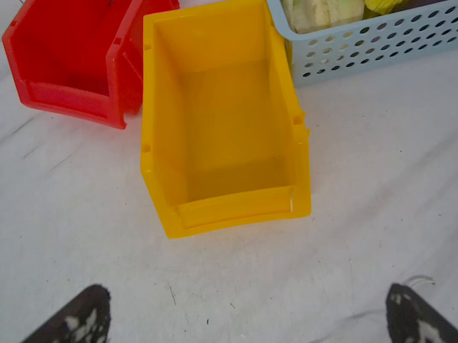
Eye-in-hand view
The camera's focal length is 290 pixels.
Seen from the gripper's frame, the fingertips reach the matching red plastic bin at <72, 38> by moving twenty-one centimetres left, three centimetres up and twenty-nine centimetres forward.
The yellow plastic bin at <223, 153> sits twenty centimetres from the gripper's fingertips.
